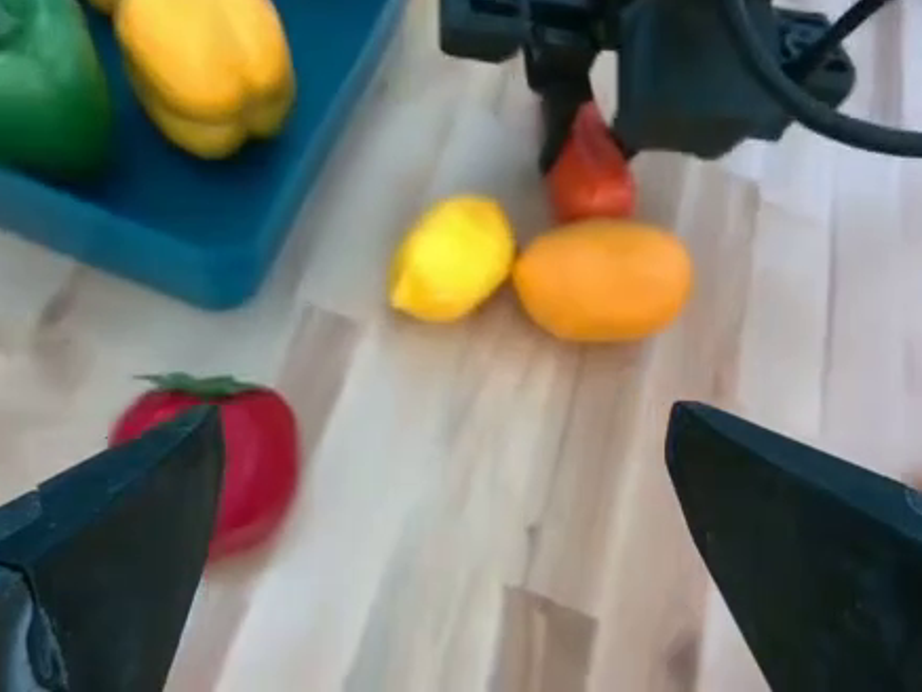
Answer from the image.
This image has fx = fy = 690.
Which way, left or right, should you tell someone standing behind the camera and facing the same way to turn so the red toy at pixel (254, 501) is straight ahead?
left

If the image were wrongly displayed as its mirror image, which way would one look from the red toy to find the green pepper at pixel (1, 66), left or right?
right

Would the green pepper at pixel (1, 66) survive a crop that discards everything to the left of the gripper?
no

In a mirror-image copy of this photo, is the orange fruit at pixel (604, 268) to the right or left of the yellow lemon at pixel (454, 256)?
left

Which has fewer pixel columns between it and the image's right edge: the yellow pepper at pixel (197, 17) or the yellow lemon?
the yellow lemon

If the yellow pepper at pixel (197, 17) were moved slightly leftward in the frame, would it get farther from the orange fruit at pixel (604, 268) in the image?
yes

